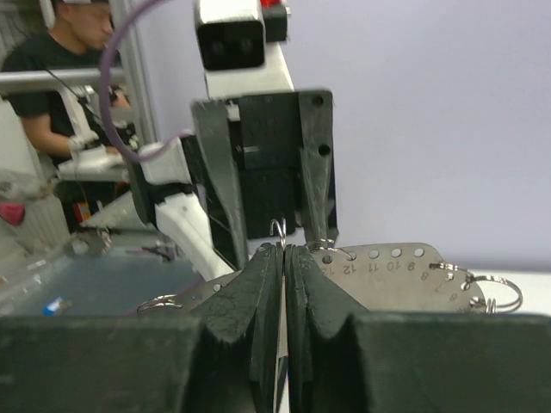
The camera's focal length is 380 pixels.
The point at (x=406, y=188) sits 673 millimetres from the camera.
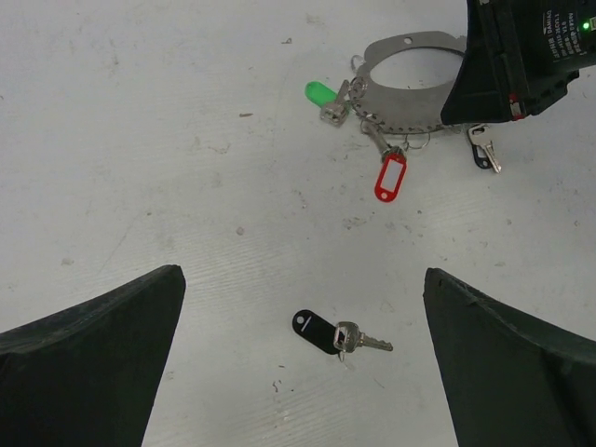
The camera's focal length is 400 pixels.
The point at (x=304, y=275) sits 346 millimetres from the camera.
